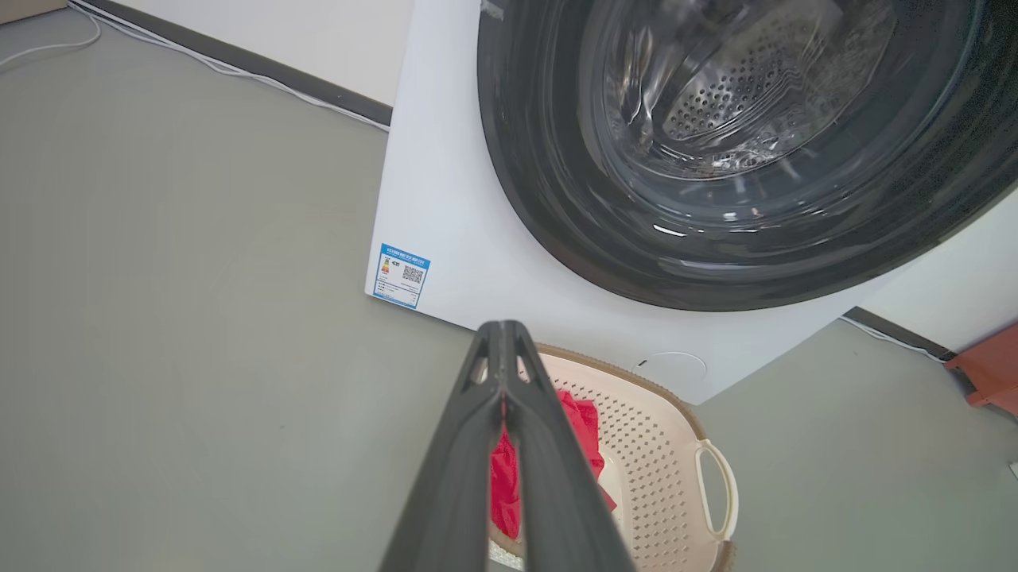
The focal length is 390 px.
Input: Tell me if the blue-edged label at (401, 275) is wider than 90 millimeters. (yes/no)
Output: no
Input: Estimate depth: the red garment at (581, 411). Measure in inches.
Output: 20.2 inches
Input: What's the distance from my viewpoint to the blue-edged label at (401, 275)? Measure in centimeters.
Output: 53.0 centimeters
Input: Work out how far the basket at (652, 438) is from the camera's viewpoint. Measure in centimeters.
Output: 50.9 centimeters
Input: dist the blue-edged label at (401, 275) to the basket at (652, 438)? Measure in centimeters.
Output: 40.0 centimeters
